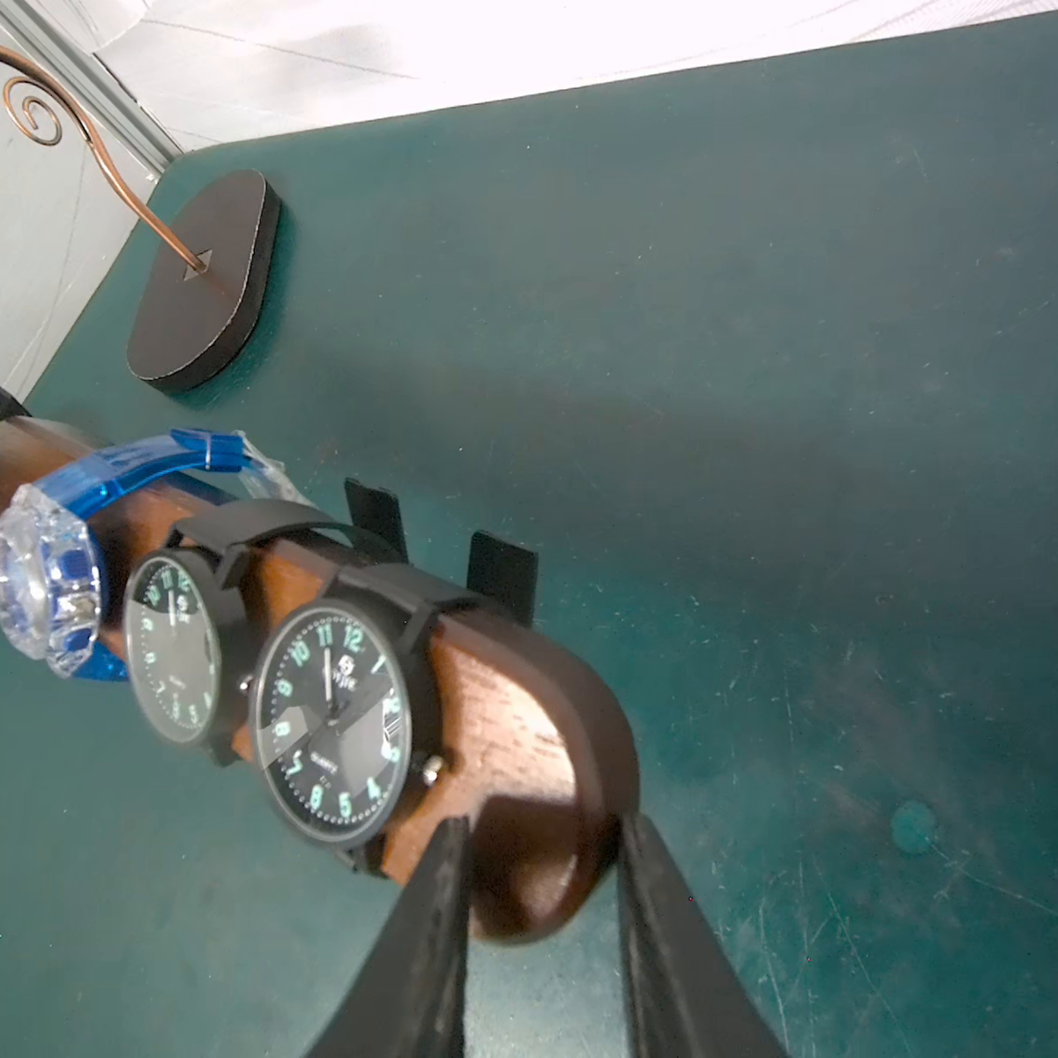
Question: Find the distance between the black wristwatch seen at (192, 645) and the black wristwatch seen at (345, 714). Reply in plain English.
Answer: The distance of the black wristwatch seen at (192, 645) from the black wristwatch seen at (345, 714) is about 1.7 inches.

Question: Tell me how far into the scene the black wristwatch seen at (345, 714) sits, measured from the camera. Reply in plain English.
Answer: The black wristwatch seen at (345, 714) lies at roughly 4.2 inches from the camera.

